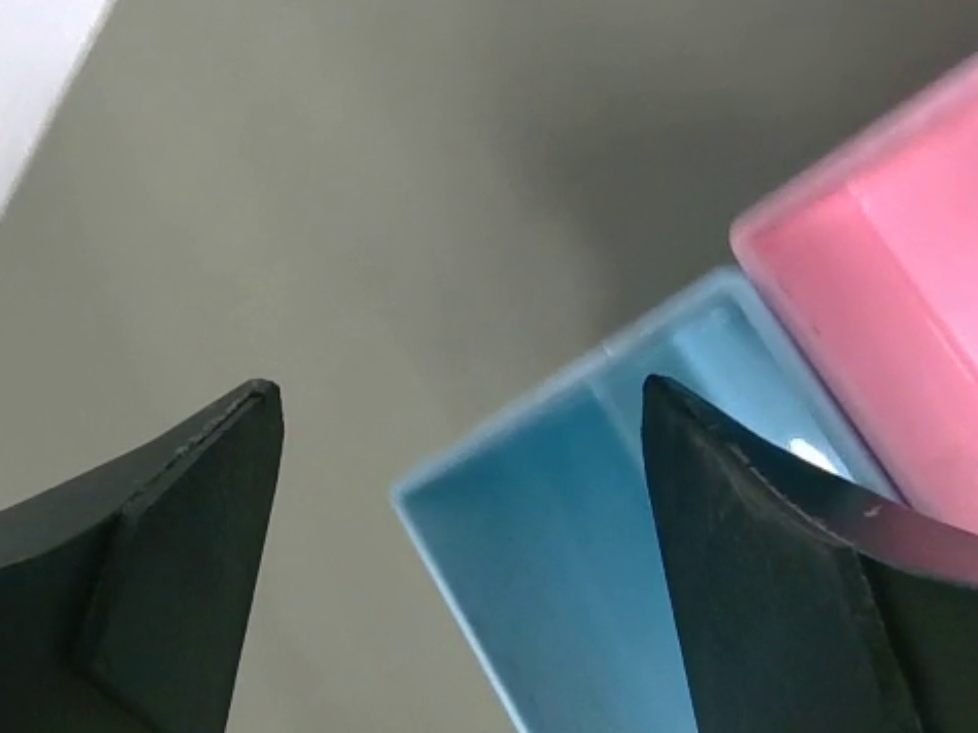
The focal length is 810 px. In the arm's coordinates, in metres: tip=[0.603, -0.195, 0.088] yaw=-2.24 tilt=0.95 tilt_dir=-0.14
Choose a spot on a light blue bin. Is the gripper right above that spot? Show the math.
Light blue bin: pixel (532, 521)
Going straight down, the gripper lands at: (583, 355)
Offset right in the image ≈ 0.010 m, ignoring height (the point only appears left of the landing spot because of the viewpoint)
Offset up in the image ≈ -0.025 m
Image right, in the arm's axes = (cos(yaw), sin(yaw)) = (cos(-2.24), sin(-2.24)) = (-0.620, -0.784)
Image up, in the arm's axes = (-sin(yaw), cos(yaw)) = (0.784, -0.620)
Move = offset right × image right + offset up × image up = 0.010 × (-0.620, -0.784) + (-0.025) × (0.784, -0.620) = (-0.026, 0.008) m
Goal = tip + move = (0.603, -0.195) + (-0.026, 0.008) = (0.577, -0.187) m
Distance to move = √((-0.026)² + 0.008²) = 0.027 m
Lined up (within 0.02 m)? 0.027 ≥ 0.02, so no
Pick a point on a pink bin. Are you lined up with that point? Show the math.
Pink bin: pixel (929, 260)
Going straight down, the gripper lands at: (583, 355)
Offset right in the image ≈ 0.070 m
Offset up in the image ≈ 0.025 m
Image right, in the arm's axes = (cos(yaw), sin(yaw)) = (cos(-2.24), sin(-2.24)) = (-0.620, -0.784)
Image up, in the arm's axes = (-sin(yaw), cos(yaw)) = (0.784, -0.620)
Move = offset right × image right + offset up × image up = 0.070 × (-0.620, -0.784) + 0.025 × (0.784, -0.620) = (-0.024, -0.070) m
Goal = tip + move = (0.603, -0.195) + (-0.024, -0.070) = (0.579, -0.265) m
Distance to move = √((-0.024)² + (-0.070)²) = 0.074 m
Lined up (within 0.02 m)? 0.074 ≥ 0.02, so no
